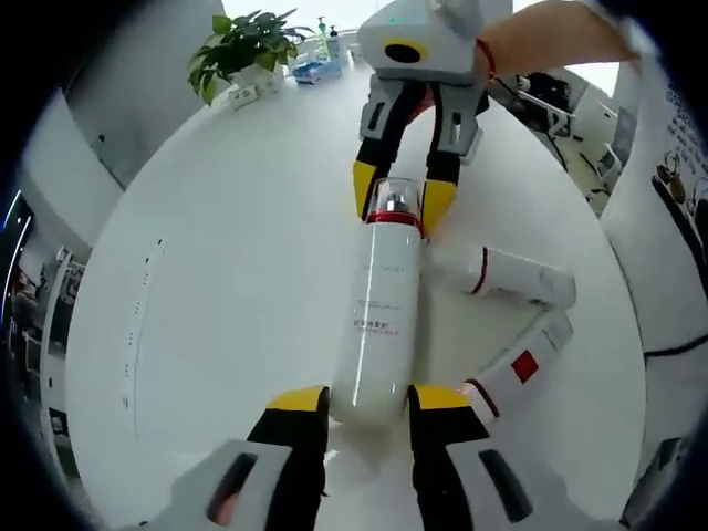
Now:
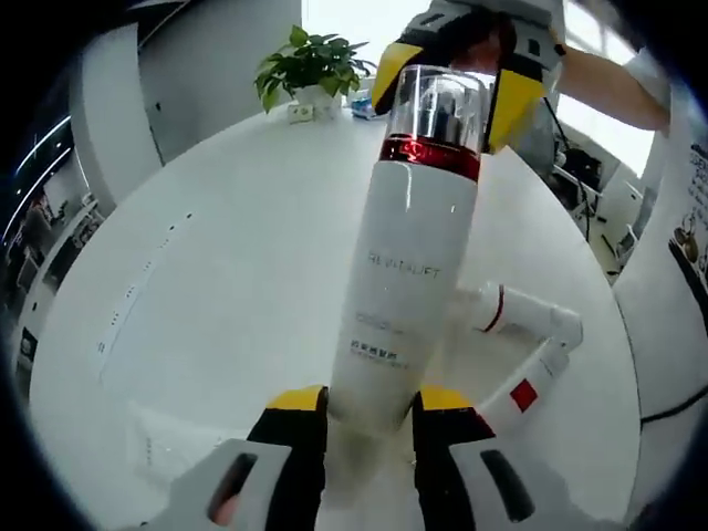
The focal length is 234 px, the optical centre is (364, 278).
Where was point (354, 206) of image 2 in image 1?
[317, 184]
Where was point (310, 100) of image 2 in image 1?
[249, 80]
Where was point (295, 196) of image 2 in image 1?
[256, 189]
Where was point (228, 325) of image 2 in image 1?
[229, 346]
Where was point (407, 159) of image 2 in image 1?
moved
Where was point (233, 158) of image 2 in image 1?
[187, 165]
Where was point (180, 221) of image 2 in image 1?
[154, 251]
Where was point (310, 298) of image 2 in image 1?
[296, 297]
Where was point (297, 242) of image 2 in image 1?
[269, 241]
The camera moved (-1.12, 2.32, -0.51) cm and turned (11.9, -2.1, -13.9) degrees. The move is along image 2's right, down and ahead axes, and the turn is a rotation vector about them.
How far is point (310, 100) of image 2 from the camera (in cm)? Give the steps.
Same point in image 1: (249, 80)
Lens distortion: too large to triangulate
Depth ≈ 57.6 cm
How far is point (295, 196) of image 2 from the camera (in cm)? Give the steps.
Same point in image 1: (256, 189)
Lens distortion: too large to triangulate
Depth ≈ 27.6 cm
